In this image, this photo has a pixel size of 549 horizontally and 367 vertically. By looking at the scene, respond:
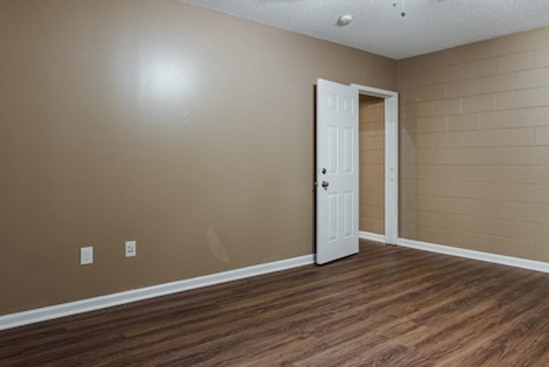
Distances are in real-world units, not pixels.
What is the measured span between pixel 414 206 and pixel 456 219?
639 mm

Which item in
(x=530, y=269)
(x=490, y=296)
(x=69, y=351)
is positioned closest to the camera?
(x=69, y=351)

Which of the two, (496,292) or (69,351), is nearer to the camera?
(69,351)

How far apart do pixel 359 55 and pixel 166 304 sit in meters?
3.67

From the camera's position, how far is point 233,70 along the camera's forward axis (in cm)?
389

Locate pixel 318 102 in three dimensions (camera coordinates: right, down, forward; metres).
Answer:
(0.53, -0.96, 4.33)

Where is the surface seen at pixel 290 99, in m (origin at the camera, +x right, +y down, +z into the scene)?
(0.21, -0.97, 4.28)

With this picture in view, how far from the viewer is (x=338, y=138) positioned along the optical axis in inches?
180

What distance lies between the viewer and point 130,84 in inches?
133

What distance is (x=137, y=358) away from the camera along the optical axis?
2505 mm

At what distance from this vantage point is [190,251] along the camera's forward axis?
372cm

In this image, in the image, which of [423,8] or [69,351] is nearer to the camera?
[69,351]

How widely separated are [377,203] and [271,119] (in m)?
2.43

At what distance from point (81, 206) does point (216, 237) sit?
3.93 ft

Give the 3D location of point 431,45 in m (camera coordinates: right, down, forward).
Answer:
(2.03, -1.77, 4.54)

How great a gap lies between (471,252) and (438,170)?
1112mm

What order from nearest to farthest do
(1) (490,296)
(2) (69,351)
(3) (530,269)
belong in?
(2) (69,351)
(1) (490,296)
(3) (530,269)

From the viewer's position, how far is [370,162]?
18.9ft

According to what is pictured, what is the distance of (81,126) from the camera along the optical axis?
3.20m

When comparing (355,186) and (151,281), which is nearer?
(151,281)

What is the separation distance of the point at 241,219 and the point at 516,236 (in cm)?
310

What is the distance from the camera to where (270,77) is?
4.12 meters

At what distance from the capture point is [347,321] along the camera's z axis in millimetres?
2865
